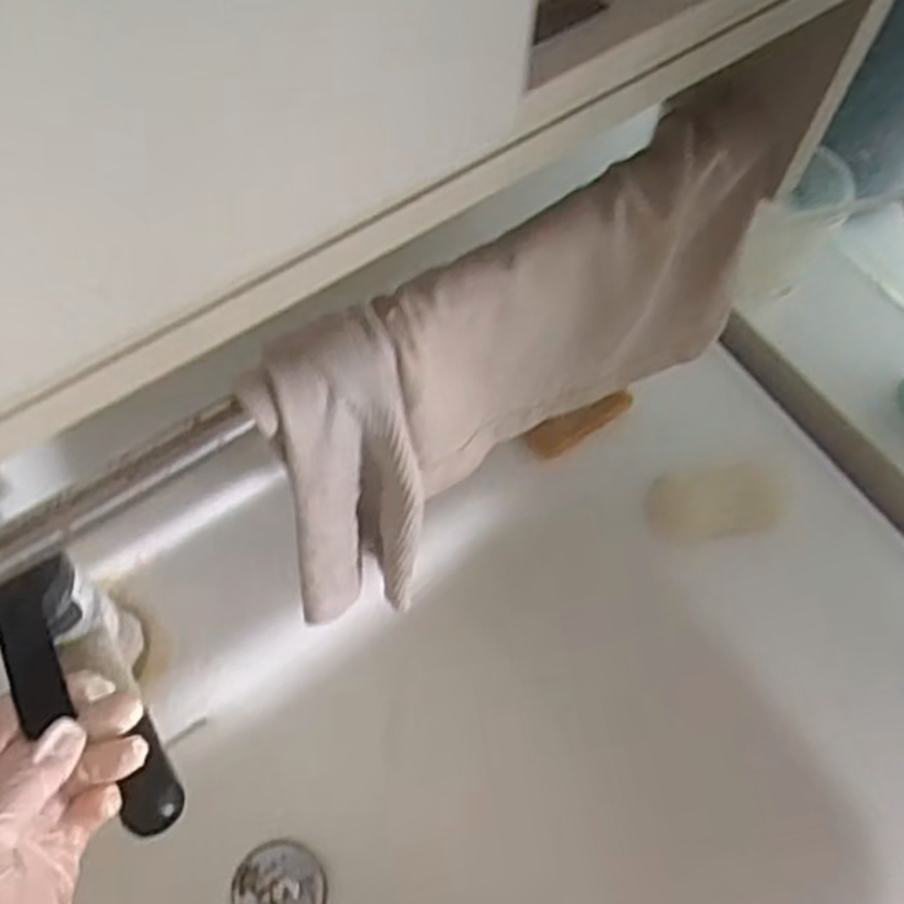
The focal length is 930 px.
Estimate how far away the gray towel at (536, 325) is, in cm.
44.3
